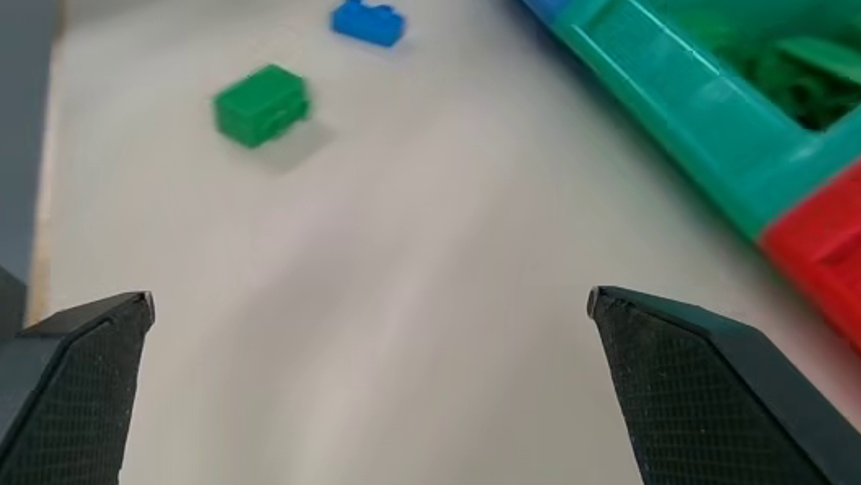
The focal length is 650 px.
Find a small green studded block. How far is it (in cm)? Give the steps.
Location: (261, 105)
Edges: (221, 130), (304, 82)
Apparent size = √((304 - 221)² + (130 - 82)²) = 96 px
Physical size ≈ 3.6 cm
Depth = focal length × physical size / apparent size = 650 × 3.6 / 96 = 24.4 cm
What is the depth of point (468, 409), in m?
0.17
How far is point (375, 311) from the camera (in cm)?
18.9
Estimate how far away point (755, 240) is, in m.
0.18
